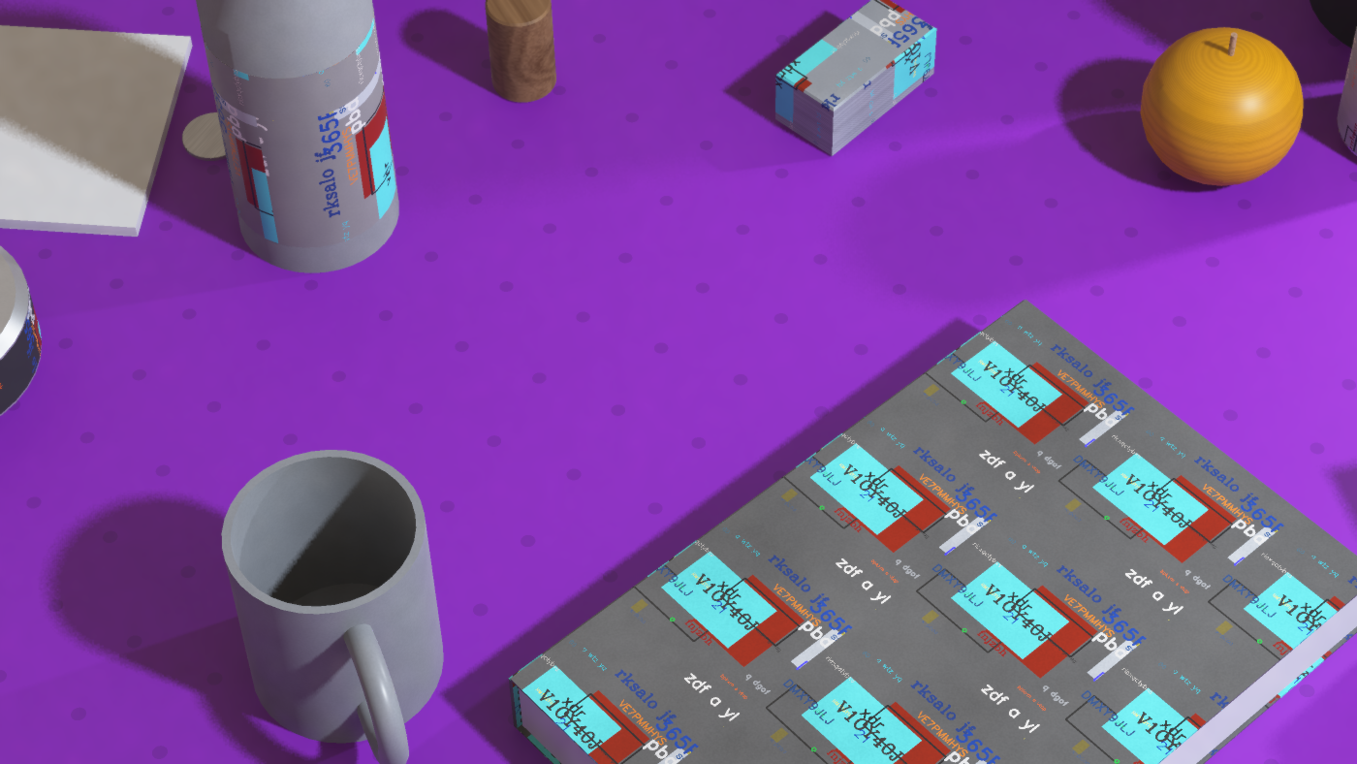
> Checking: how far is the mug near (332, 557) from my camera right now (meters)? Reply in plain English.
Estimated at 1.051 m.
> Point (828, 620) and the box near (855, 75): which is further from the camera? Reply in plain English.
Farther: the box near (855, 75)
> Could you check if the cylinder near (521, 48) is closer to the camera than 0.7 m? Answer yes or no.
No.
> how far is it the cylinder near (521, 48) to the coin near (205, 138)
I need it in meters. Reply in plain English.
Looks like 0.134 m.
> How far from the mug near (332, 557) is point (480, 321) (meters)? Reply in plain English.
Looks like 0.135 m.
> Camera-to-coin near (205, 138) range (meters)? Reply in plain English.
The depth is 1.206 m.
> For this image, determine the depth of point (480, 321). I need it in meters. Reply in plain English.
About 1.145 m.
